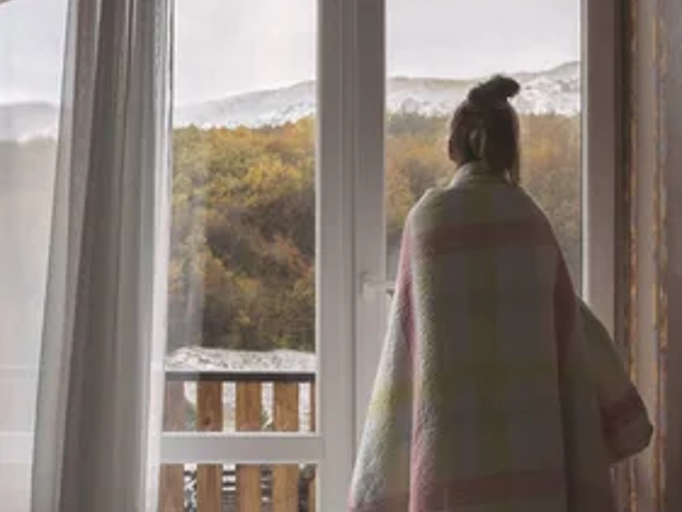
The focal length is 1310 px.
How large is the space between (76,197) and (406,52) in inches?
34.4

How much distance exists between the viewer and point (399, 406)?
257 centimetres

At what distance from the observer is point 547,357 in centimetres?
246

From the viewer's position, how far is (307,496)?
2973 mm

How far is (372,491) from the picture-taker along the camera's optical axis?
2552 mm

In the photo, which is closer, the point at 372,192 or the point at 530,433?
the point at 530,433

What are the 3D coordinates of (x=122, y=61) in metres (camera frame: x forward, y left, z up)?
(2.67, 0.44, 0.39)

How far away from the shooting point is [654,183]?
2.70 meters

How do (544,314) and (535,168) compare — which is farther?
(535,168)

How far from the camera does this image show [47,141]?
2.70m

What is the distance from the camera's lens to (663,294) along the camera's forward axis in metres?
2.59

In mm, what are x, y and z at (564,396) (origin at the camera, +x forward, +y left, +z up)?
(2499, -432, -272)

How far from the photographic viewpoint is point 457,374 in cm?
245

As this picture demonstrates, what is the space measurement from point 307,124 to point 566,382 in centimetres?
93

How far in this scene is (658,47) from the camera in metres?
2.68

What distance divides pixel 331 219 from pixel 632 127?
71 centimetres

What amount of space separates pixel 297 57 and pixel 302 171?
0.26 m

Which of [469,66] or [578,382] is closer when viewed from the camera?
[578,382]

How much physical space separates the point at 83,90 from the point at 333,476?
1.01 meters

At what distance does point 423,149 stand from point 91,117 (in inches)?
31.1

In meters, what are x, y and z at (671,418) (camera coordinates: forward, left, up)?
(2.53, -0.65, -0.32)
